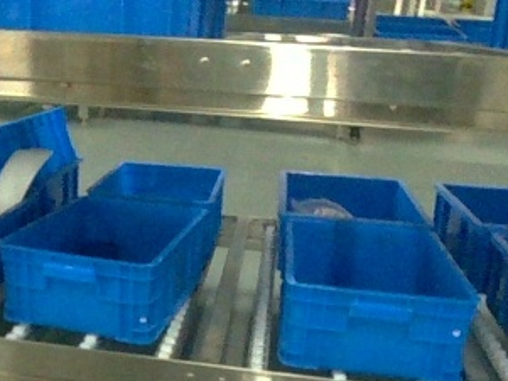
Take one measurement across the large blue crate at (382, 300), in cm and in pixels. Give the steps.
True size: about 32.6 cm
Opposite edges: (282, 290), (475, 310)
Apparent size = sqrt((475 - 282)^2 + (310 - 290)^2) = 194 px
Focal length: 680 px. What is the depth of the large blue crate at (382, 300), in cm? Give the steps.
Depth = focal length * true size / apparent size = 680 * 32.6 / 194 = 114.3 cm
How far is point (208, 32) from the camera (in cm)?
104.1
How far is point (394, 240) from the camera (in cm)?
153.3
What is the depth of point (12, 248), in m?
1.228
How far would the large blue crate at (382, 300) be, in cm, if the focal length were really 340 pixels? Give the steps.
Depth = focal length * true size / apparent size = 340 * 32.6 / 194 = 57.1 cm
